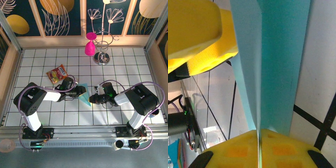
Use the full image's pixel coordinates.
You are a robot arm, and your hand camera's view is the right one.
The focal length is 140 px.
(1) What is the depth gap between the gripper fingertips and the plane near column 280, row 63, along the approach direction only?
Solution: Still 13 mm.
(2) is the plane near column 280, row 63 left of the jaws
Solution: nope
